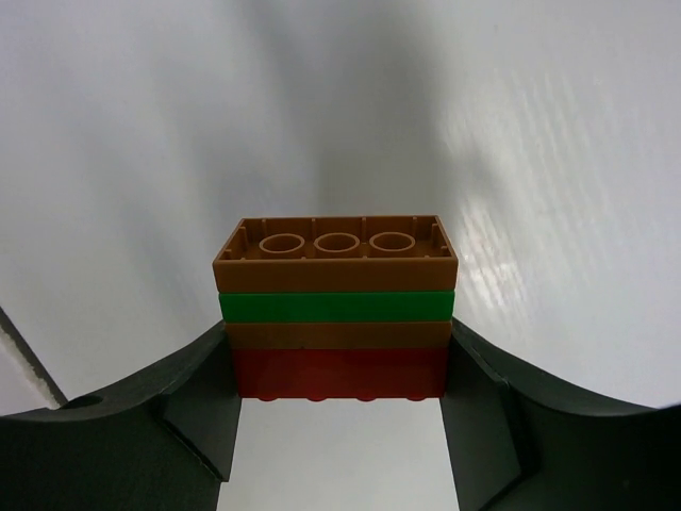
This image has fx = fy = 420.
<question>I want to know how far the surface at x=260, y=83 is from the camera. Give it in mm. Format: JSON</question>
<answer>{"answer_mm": 169}</answer>
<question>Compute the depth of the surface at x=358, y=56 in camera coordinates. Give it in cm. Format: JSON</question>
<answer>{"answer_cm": 16.3}</answer>
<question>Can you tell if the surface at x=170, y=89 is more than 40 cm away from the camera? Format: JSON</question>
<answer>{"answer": false}</answer>
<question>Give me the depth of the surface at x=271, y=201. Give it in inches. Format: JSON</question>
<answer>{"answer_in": 7.3}</answer>
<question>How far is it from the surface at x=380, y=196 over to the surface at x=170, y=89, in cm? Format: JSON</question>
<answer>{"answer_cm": 9.8}</answer>
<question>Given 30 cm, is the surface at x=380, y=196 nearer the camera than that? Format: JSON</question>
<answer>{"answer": true}</answer>
